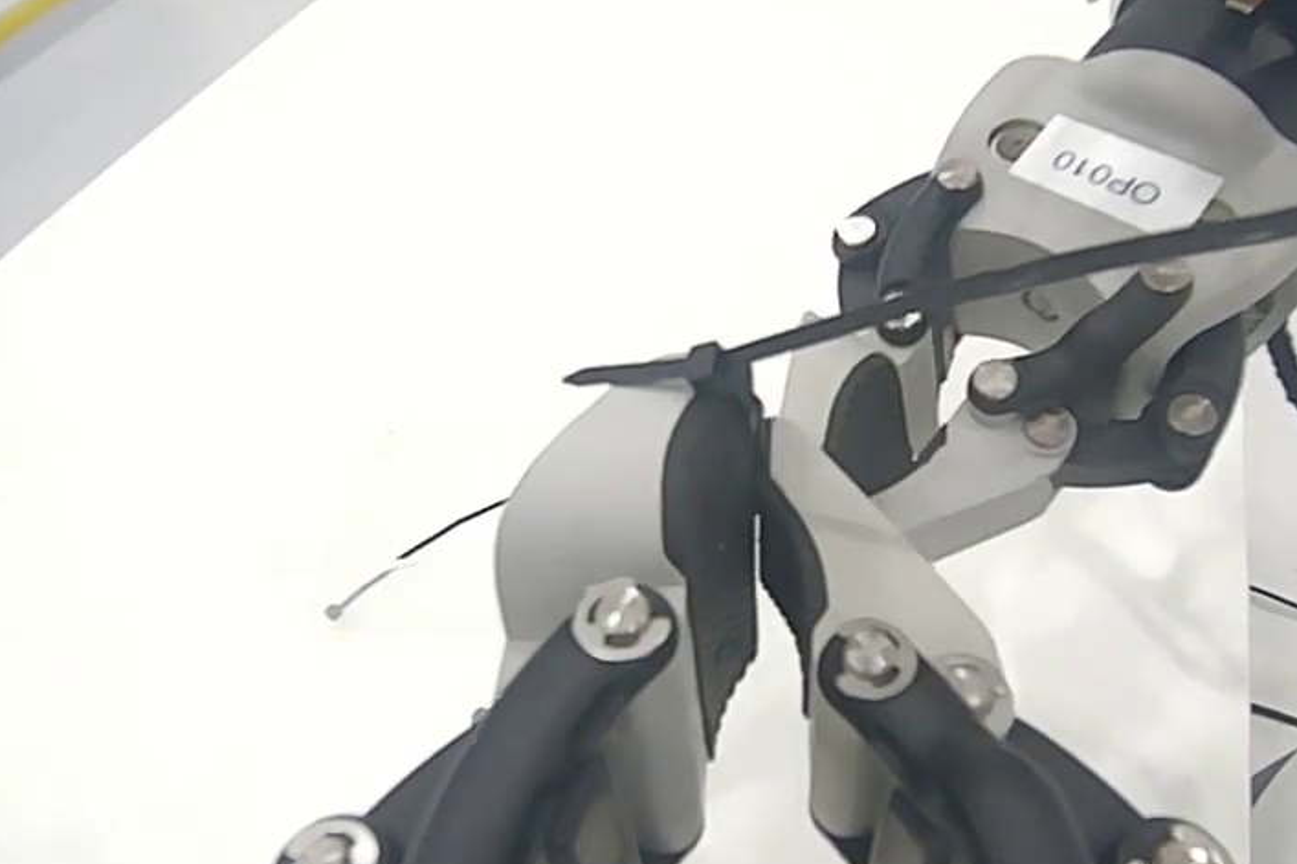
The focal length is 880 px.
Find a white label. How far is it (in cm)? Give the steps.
Location: (1081, 162)
Edge pixels: (1033, 141), (1201, 212)
Size in the image = √((1201 − 1033)² + (212 − 141)²) = 182 px
Actual size ≈ 3.3 cm
Depth = focal length × actual size ÷ size in the image = 880 × 3.3 ÷ 182 = 16.0 cm
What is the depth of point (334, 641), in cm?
30.9
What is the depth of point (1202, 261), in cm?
14.4
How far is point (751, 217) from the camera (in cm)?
44.6
